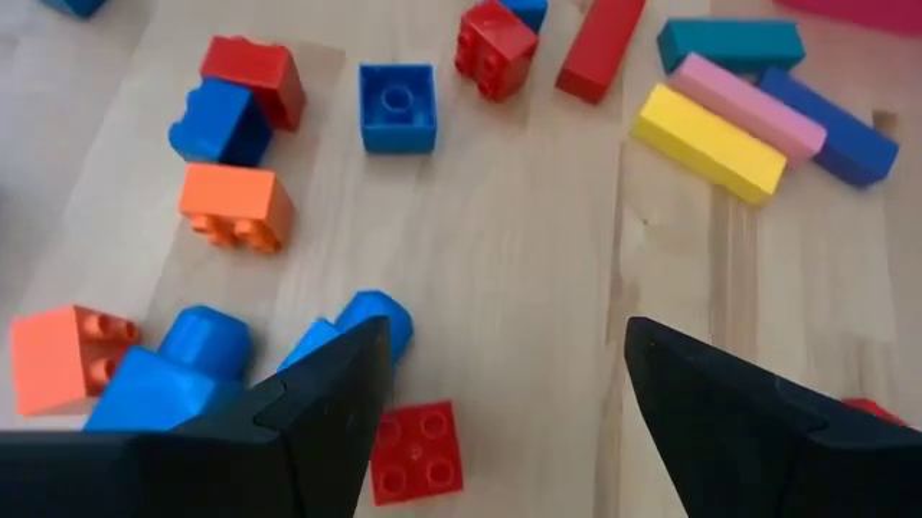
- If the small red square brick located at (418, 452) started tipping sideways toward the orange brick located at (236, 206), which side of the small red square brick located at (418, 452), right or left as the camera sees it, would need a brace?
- Left
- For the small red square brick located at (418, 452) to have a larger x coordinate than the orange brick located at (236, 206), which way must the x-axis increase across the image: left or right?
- Right
